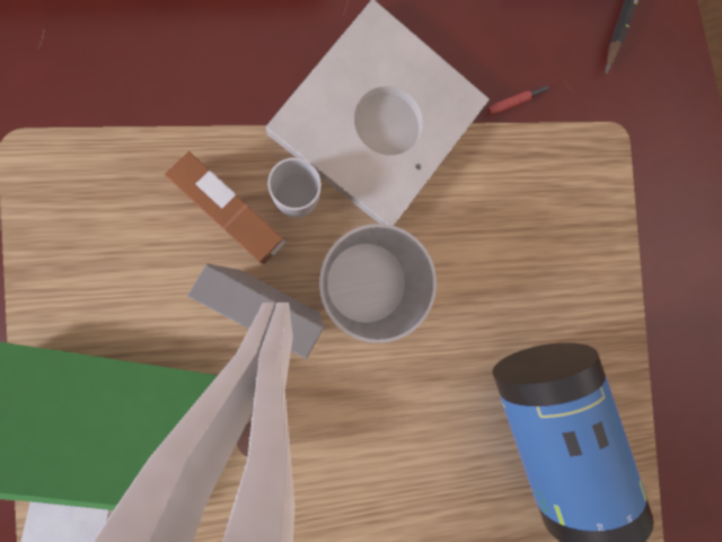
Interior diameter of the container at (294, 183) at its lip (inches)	1.2
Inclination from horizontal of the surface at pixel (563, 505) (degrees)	56
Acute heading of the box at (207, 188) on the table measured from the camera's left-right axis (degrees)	43
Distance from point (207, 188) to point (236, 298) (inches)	3.9
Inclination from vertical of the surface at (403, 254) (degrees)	9
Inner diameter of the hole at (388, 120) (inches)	2.0
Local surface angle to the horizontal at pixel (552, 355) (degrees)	90
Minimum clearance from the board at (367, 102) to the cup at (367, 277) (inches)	0.4
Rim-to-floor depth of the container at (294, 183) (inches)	1.3
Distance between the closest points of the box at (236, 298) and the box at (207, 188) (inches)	0.4
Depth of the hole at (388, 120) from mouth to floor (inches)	0.4
